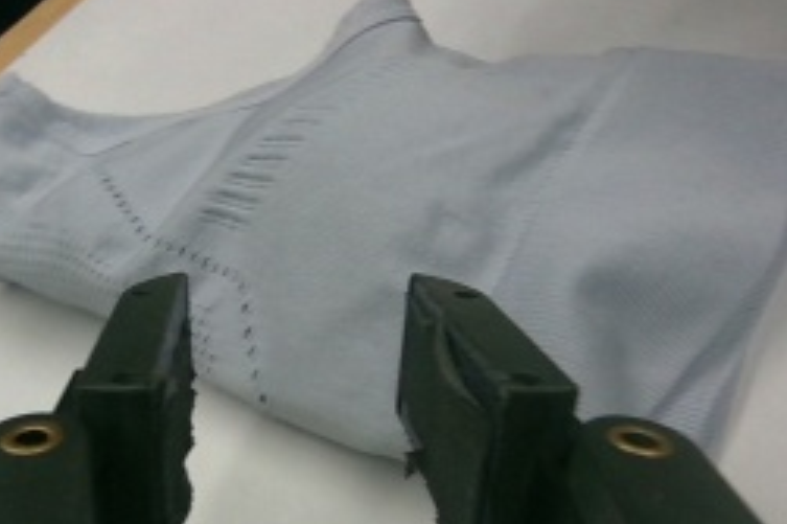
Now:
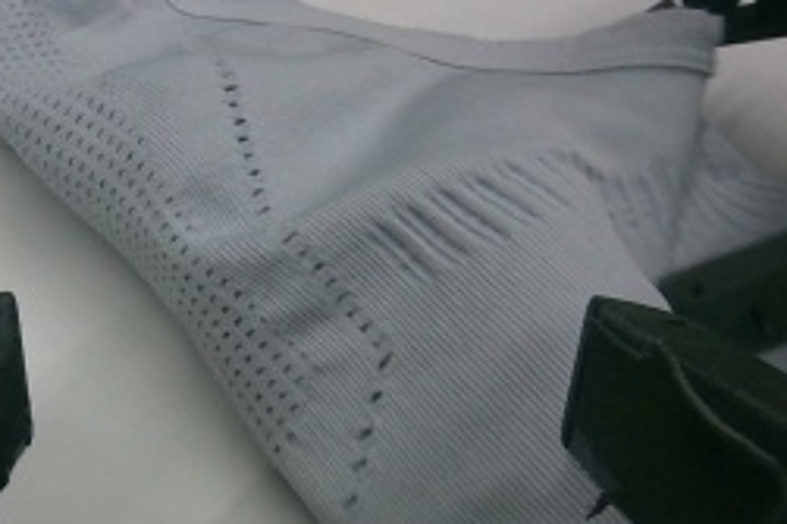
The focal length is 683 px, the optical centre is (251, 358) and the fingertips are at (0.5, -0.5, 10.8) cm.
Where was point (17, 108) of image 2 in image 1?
out of view
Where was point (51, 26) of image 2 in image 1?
[5, 199]
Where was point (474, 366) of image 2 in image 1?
[285, 261]
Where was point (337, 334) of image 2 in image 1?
[211, 284]
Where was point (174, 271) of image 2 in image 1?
[109, 296]
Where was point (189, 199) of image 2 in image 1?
[101, 250]
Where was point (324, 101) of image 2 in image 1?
[168, 160]
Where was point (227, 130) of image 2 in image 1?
[111, 203]
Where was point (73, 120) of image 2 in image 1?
[25, 240]
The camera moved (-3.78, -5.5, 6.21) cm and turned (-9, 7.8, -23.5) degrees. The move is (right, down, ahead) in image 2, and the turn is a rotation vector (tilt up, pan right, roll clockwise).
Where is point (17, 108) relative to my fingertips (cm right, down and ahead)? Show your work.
Same point in image 1: out of view, so can't triangulate
Depth ~ 14.8 cm
Right of the camera = (x - centre x) * depth / focal length = (17 - 251) * 14.8 / 683 = -5.1 cm
Down from the camera = (y - centre y) * depth / focal length = (108 - 358) * 14.8 / 683 = -5.4 cm
From the fingertips = (right, down, depth) - fingertips = (-5.1, -5.4, 14.8) - (0.5, -0.5, 10.8) = (-5.6, -4.9, 4.0) cm
Would the fingertips close on that exact spot? no
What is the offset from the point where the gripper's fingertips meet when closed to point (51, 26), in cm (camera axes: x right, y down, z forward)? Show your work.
Same point in image 1: (5, 199)
Lens distortion: small
With the camera's turn undone = (5, 199) rotated by (9, -7.8, 23.5) degrees = (-4, -47)
Shift in y = -47 - 26 = -73 px
Pixels from centre = -47 - 358 = -405 px
Depth = (focal length * move down - pixels from centre * move ahead) / shift = (683 * (-5.5) - (-405) * 6.21) / (-73) = (-3756.5 - (-2515.05)) / (-73) = -1241.45 / (-73) = 17.0 cm
Right of the camera = (x - centre x) * depth / focal length = (51 - 251) * 17.0 / 683 = -5.0 cm
Down from the camera = (y - centre y) * depth / focal length = (26 - 358) * 17.0 / 683 = -8.3 cm
From the fingertips = (right, down, depth) - fingertips = (-5.0, -8.3, 17.0) - (0.5, -0.5, 10.8) = (-5.5, -7.8, 6.2) cm
Would the fingertips close on that exact spot? no
